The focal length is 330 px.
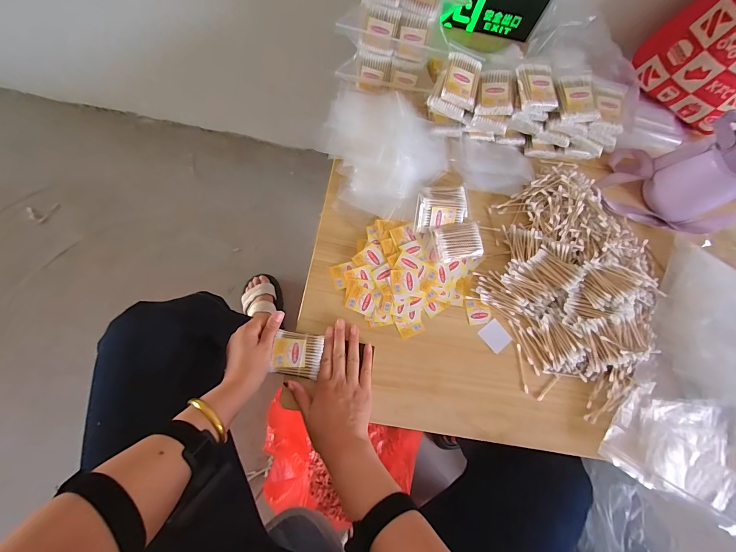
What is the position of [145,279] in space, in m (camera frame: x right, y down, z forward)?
(-0.672, 0.011, 0.993)

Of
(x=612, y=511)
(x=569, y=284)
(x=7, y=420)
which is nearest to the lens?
(x=569, y=284)

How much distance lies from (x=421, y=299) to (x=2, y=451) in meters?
1.271

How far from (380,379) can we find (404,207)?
27.0 centimetres

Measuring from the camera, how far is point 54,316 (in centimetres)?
97.6

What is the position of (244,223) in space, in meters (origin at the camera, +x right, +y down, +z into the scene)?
(-0.395, -0.169, 1.053)

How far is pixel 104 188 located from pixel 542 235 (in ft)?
3.930

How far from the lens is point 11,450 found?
3.080 ft

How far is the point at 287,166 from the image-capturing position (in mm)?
1119

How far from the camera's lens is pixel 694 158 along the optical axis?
0.539 metres

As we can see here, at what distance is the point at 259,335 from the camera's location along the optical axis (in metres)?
0.466

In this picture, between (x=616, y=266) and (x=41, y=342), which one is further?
(x=41, y=342)

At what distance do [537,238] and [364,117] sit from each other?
35.4 centimetres

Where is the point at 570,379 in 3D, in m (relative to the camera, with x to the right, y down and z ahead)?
(0.306, 0.156, 0.499)

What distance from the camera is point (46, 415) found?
994 mm

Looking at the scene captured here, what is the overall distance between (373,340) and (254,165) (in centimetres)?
86.8

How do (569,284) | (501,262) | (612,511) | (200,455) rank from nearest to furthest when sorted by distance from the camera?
(200,455) < (569,284) < (501,262) < (612,511)

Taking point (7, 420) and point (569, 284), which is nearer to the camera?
point (569, 284)

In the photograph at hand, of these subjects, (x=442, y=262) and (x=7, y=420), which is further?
(x=7, y=420)

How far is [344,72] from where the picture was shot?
583mm

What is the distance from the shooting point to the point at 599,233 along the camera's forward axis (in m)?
0.546

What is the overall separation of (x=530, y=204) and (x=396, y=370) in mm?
360

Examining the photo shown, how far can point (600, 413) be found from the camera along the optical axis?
48.2cm
